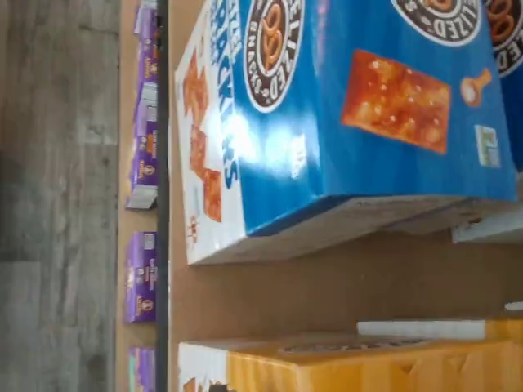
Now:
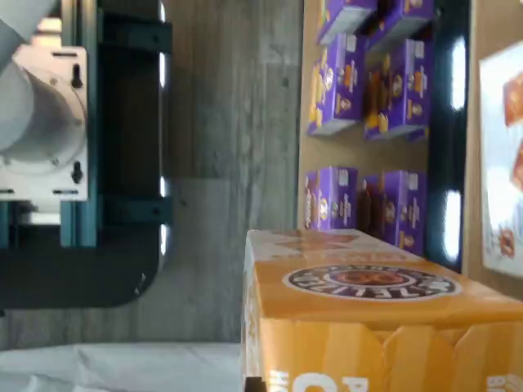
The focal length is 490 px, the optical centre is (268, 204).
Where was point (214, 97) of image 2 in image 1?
[25, 175]
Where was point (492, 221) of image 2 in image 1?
[187, 214]
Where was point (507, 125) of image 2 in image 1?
[186, 116]
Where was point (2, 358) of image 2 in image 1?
out of view
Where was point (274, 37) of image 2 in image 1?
[92, 118]
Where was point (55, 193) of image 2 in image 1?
out of view
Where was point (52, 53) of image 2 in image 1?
out of view
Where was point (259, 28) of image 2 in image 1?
[76, 109]
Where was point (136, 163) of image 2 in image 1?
out of view
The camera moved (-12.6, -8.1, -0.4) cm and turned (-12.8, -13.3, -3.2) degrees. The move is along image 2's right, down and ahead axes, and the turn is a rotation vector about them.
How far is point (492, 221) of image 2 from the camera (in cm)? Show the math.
Same point in image 1: (187, 214)
Lens distortion: small
Corrected for the turn = (187, 214) rotated by (12.8, 13.3, 3.2) degrees = (304, 102)
Disparity in x = 304 - 492 = -188 px
Pixels from centre = 304 - 268 = 36 px
Depth = (focal length * move right - pixels from centre * move ahead) / disparity = (490 * (-12.6) - 36 * (-0.4)) / (-188) = (-6174 - (-14.4)) / (-188) = -6159.6 / (-188) = 32.8 cm
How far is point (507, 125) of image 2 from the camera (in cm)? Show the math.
Same point in image 1: (186, 116)
Lens distortion: small
Corrected for the turn = (186, 116) rotated by (12.8, 13.3, 3.2) degrees = (308, -4)
Disparity in x = 308 - 507 = -199 px
Pixels from centre = 308 - 268 = 40 px
Depth = (focal length * move right - pixels from centre * move ahead) / disparity = (490 * (-12.6) - 40 * (-0.4)) / (-199) = (-6174 - (-16)) / (-199) = -6158 / (-199) = 30.9 cm
